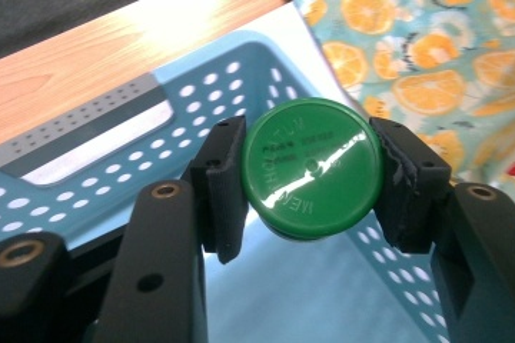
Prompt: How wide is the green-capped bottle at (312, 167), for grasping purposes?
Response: 4 centimeters

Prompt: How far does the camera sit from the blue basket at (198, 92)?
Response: 18 centimeters

